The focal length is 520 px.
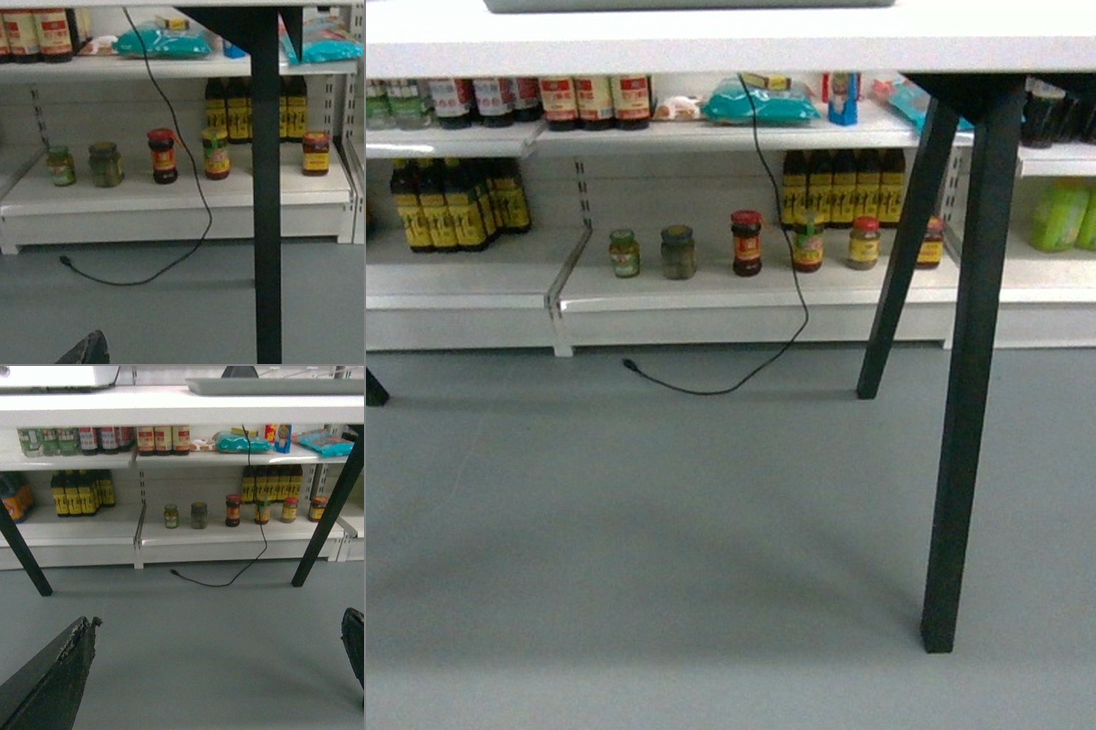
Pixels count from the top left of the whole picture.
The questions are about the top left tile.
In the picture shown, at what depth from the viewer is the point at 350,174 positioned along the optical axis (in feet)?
4.693

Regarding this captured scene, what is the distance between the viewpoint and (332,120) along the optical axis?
5.303 ft

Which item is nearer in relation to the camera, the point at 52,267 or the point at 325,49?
the point at 325,49

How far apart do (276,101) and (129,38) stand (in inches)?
29.27

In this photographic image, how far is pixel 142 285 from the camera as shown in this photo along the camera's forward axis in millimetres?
1311

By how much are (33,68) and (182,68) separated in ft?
1.119

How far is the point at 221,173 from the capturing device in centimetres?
139.5

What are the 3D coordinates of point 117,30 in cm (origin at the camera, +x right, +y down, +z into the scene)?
(-17.5, -42.6, 156.4)

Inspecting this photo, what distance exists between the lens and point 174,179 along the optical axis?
4.656 ft

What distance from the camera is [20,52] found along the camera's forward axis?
1322mm

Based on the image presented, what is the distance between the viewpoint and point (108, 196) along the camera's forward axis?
1.388 metres

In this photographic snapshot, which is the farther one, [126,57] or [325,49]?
[126,57]

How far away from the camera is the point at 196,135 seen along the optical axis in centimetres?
166.9

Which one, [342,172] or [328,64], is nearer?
[328,64]

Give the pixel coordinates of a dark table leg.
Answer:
(265, 256)

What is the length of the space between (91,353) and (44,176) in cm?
148.7

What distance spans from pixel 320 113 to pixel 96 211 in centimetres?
74.2

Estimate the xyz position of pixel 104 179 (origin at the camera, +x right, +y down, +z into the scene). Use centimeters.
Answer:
(-19.6, -0.3, 141.6)
